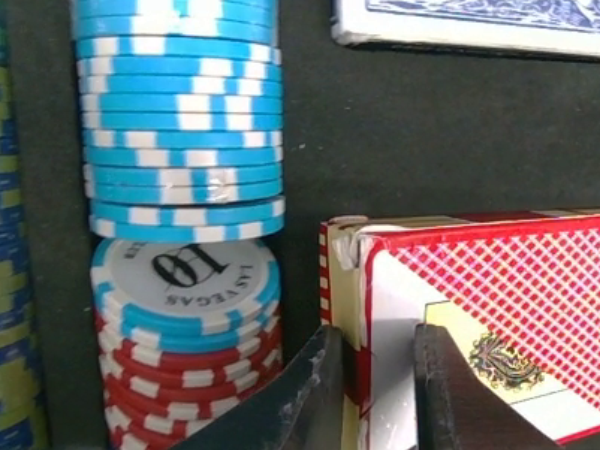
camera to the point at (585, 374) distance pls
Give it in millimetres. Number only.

163

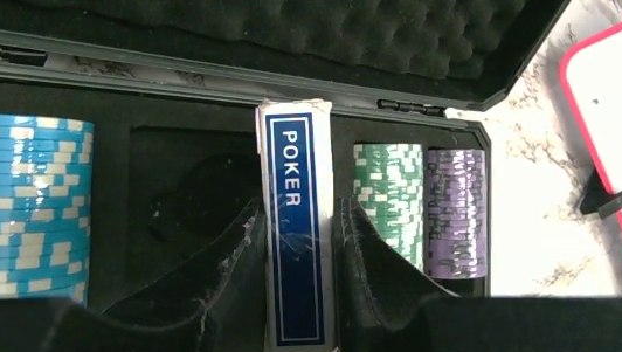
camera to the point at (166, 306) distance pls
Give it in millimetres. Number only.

74

